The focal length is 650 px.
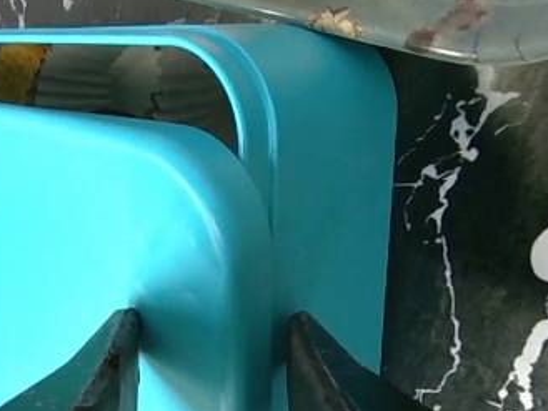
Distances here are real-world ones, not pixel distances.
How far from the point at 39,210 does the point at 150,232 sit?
40mm

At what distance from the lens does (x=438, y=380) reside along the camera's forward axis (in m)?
0.180

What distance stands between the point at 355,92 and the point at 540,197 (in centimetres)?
4.9

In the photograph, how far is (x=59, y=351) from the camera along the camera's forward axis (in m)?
0.167

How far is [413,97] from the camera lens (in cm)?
16.7

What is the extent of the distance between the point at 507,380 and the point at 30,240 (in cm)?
12.6

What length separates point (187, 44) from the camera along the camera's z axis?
0.131 meters

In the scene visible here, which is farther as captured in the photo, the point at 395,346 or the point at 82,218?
the point at 395,346

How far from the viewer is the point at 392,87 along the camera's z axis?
0.543 ft

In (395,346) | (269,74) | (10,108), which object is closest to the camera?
(269,74)

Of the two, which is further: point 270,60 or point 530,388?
point 530,388

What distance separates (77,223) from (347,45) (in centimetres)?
7.5

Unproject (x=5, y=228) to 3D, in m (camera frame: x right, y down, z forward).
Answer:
(-0.071, 0.006, 0.167)

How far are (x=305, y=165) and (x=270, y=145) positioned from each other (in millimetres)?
12

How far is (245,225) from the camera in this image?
12.2 centimetres

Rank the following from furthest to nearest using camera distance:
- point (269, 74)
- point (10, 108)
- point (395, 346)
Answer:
point (395, 346), point (10, 108), point (269, 74)

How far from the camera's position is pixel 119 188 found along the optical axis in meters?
0.133

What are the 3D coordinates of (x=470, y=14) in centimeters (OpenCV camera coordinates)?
(4.2, -4.1, 14.7)

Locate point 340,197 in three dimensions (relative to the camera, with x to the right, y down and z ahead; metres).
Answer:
(0.015, -0.002, 0.152)

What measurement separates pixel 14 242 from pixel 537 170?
130 mm

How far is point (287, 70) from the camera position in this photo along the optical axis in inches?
5.32

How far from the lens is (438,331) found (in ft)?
0.579

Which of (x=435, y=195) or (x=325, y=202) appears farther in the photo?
(x=435, y=195)
